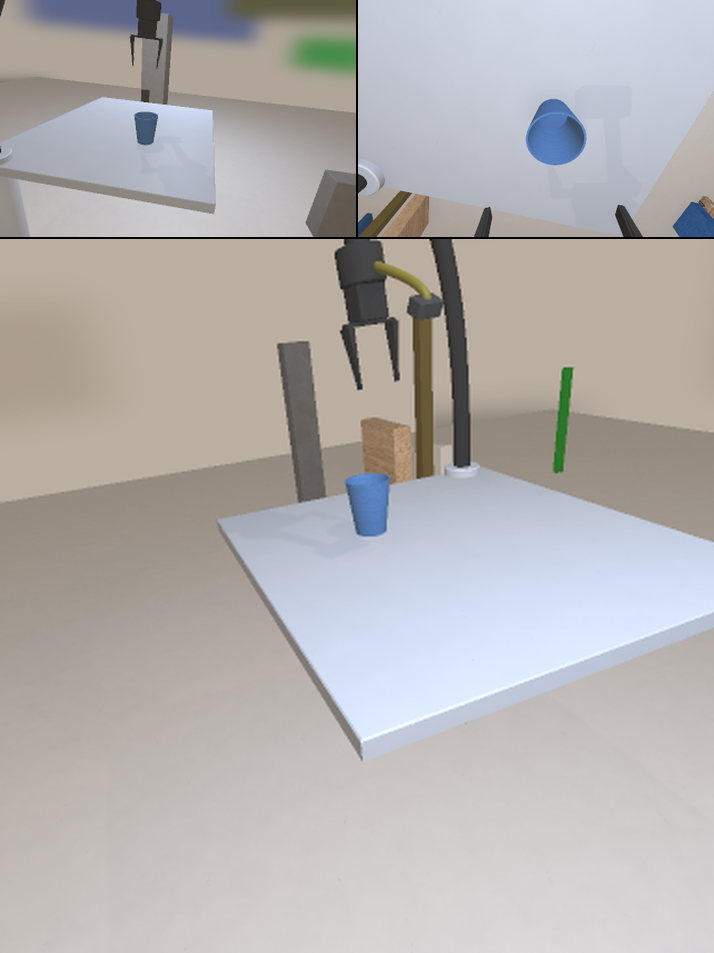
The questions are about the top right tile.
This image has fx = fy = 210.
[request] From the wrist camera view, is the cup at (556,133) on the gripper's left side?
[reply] no
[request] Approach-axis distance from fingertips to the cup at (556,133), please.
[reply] 23.3 centimetres
